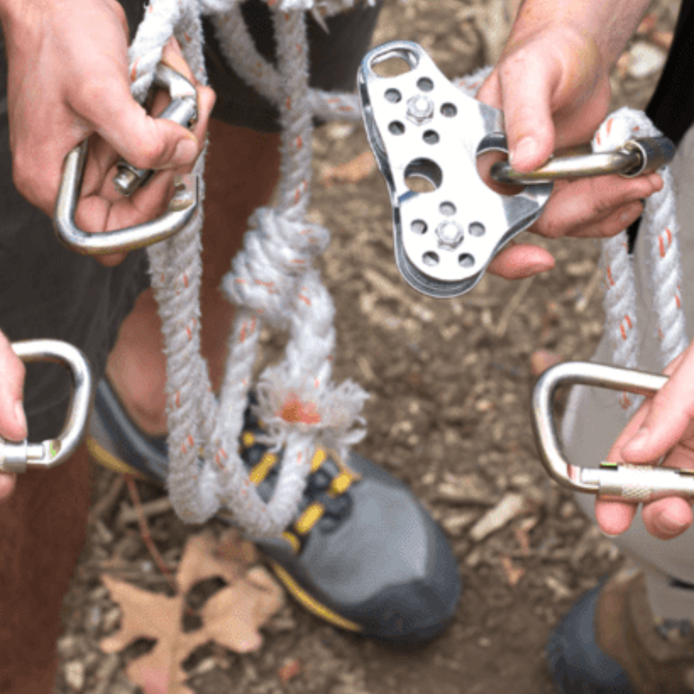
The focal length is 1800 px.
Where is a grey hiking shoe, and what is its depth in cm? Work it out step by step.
Pixel: (330, 532)
Opposite edges: (93, 410), (456, 603)
Size in pixels = sqrt((456 - 93)^2 + (603 - 410)^2) = 411 px
Real size ≈ 28.2 cm
Distance from the camera = focal length * real size / size in pixels = 1800 * 28.2 / 411 = 123.5 cm
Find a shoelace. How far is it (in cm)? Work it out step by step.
Pixel: (313, 491)
Opposite edges: (242, 437), (342, 518)
Size in pixels = sqrt((342 - 242)^2 + (518 - 437)^2) = 129 px
Real size ≈ 8.9 cm
Distance from the camera = focal length * real size / size in pixels = 1800 * 8.9 / 129 = 124.2 cm
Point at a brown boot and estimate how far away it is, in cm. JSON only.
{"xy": [669, 655], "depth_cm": 115.5}
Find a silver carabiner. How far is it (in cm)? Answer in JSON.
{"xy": [625, 471], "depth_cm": 79.1}
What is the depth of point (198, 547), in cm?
129.3
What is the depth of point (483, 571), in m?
1.277
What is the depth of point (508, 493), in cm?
131.8
